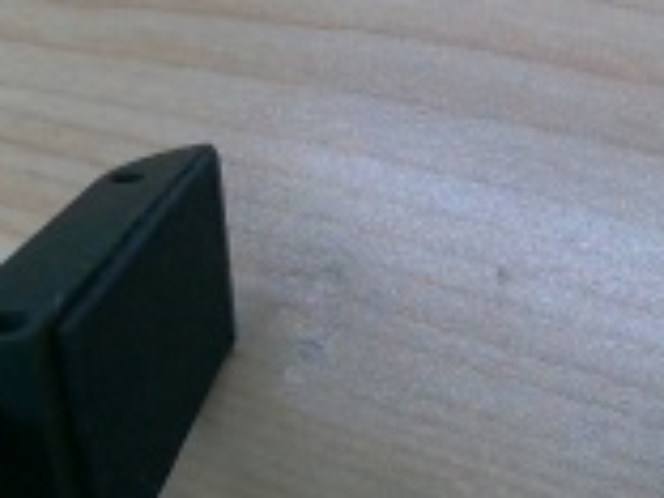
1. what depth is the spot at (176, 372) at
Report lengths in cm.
That's 8.4 cm.
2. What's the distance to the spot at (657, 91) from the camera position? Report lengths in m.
Close to 0.108 m.
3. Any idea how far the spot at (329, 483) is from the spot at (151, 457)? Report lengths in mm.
approx 24 mm
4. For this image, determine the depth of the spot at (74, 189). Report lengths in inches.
It's 4.6 in away.
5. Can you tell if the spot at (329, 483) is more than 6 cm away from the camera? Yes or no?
Yes.
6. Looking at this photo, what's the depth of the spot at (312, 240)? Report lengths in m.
0.108 m or so.
